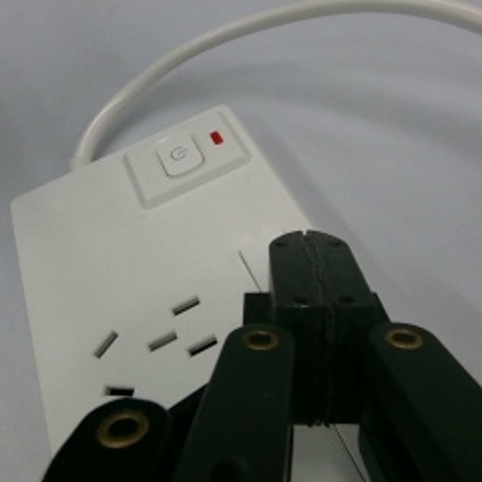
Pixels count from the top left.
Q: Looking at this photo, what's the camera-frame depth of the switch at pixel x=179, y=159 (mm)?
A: 143mm.
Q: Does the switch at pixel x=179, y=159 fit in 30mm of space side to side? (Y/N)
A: Y.
